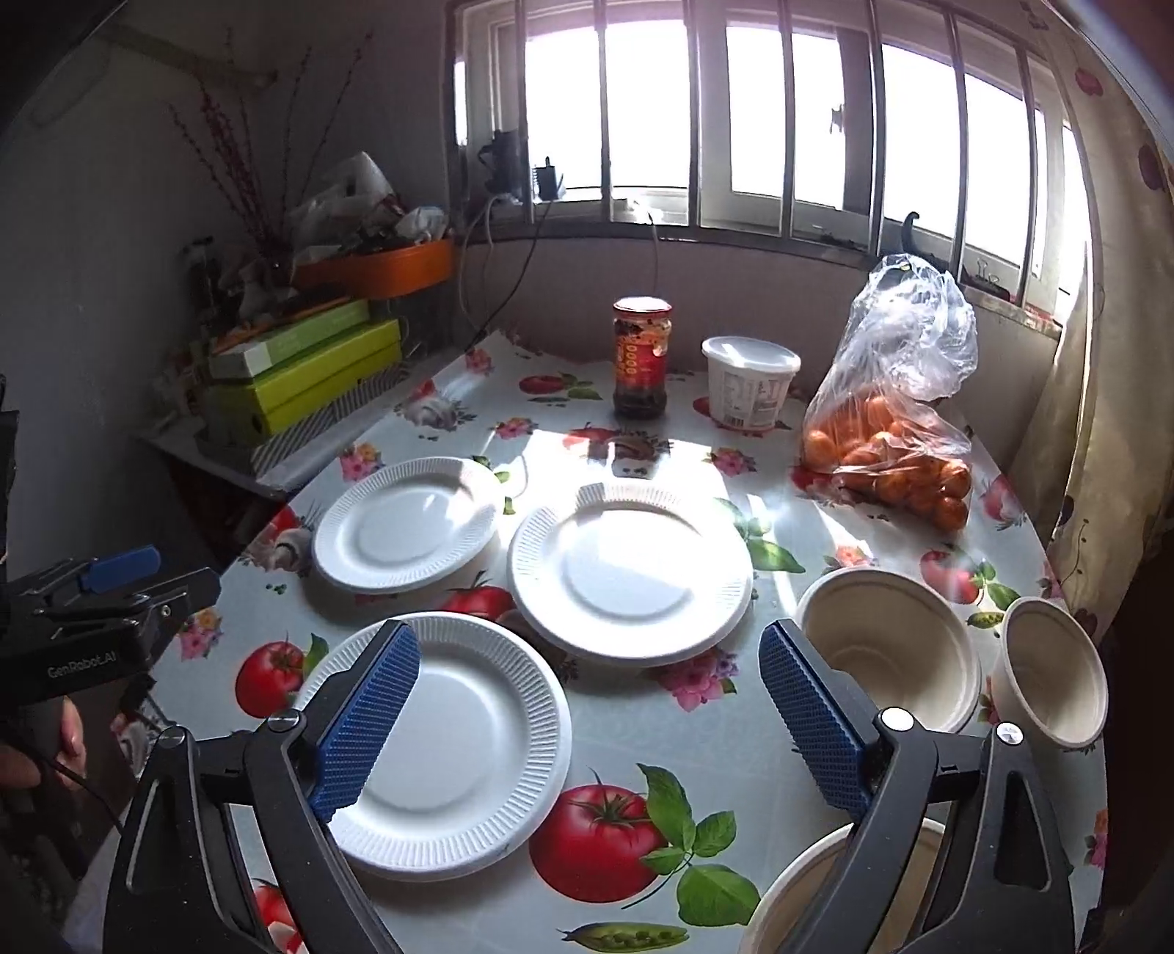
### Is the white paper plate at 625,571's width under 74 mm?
no

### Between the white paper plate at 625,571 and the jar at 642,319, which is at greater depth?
jar

